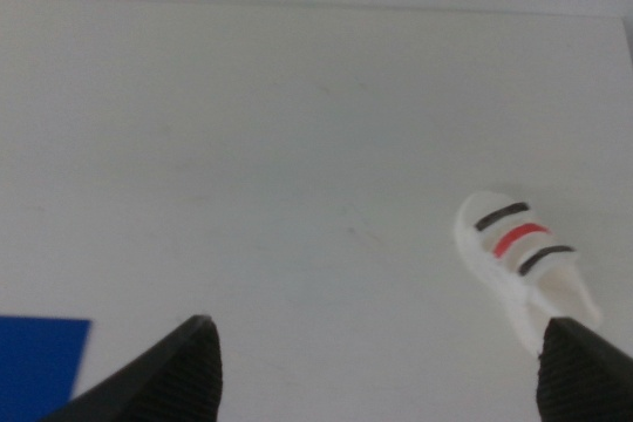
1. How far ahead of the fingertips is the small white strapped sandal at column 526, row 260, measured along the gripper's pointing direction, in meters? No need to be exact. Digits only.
0.20
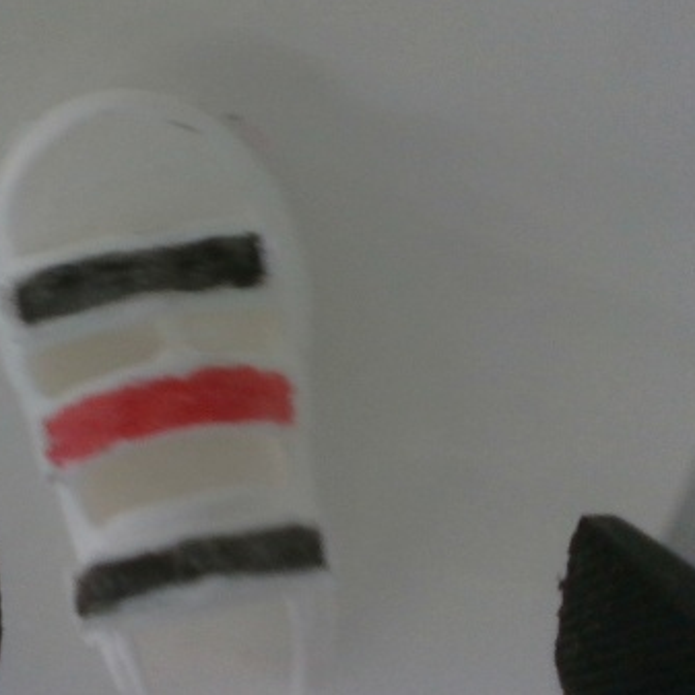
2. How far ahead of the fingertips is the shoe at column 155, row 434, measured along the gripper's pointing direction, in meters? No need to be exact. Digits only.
0.03
